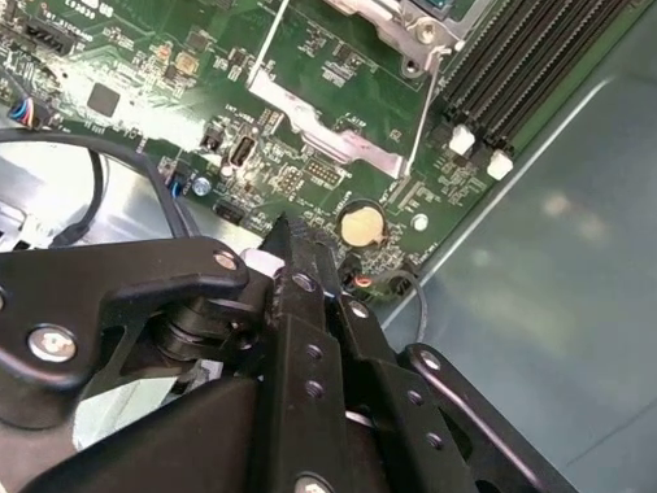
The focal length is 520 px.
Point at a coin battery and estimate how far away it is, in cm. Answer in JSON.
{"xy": [362, 223], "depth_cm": 23.2}
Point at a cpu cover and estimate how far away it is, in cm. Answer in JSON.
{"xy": [369, 3], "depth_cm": 18.4}
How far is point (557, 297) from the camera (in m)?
0.172
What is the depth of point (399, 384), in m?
0.097
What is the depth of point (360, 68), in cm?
20.2
